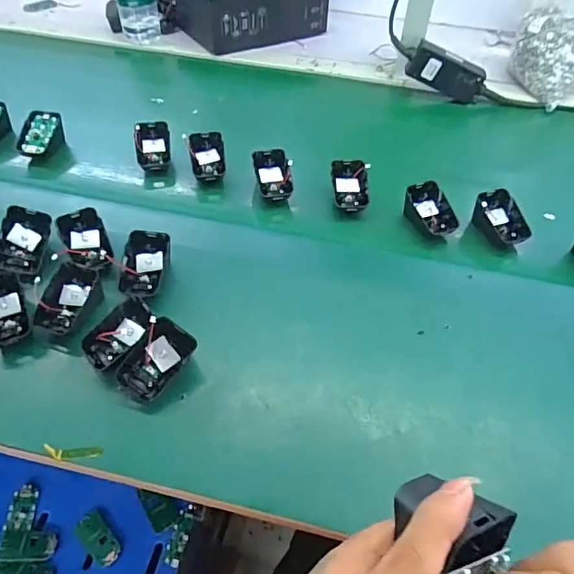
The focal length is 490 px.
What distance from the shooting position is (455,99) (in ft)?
2.561

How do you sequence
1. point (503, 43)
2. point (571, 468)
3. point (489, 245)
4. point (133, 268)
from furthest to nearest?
point (503, 43) > point (489, 245) > point (133, 268) > point (571, 468)

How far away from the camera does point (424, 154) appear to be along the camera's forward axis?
0.889 m

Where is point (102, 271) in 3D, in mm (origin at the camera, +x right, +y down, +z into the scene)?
(-195, -16, 519)

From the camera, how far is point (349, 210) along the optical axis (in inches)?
23.42

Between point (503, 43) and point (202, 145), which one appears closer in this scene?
point (202, 145)

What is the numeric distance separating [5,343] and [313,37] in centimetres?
76.8

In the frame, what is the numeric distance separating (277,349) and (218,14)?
0.622 metres

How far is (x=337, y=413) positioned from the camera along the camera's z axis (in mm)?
432

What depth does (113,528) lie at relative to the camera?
570 millimetres

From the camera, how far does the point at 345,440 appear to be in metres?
0.416

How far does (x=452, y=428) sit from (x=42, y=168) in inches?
23.66

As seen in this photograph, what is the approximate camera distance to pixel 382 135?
88.9cm

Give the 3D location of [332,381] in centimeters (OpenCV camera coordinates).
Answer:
(4.2, 8.7, 45.2)

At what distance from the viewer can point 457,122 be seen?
85.9 cm

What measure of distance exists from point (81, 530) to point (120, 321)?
0.943 feet

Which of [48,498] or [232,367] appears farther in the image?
[48,498]

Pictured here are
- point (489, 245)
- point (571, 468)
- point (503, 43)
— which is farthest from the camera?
point (503, 43)

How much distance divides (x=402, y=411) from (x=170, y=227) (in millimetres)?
335

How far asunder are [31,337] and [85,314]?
0.186ft

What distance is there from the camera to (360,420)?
42.7 centimetres

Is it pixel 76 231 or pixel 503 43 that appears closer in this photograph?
pixel 76 231

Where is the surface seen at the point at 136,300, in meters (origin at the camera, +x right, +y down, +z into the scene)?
(-0.138, 0.012, 0.451)
